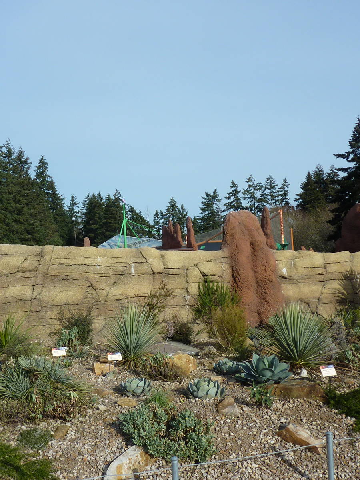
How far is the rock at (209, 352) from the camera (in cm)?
590.0
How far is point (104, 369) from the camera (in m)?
4.835
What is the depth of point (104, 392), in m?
4.577
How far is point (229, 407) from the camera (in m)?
3.895
